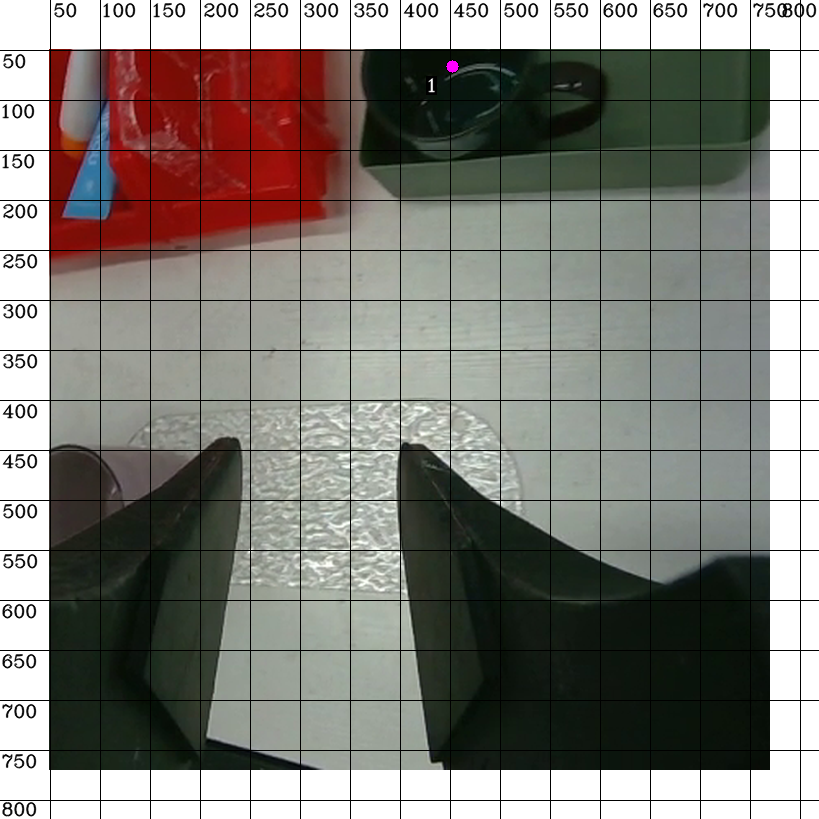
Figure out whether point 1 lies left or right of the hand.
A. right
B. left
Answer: A.
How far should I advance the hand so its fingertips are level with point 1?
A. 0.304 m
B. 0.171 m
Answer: A.
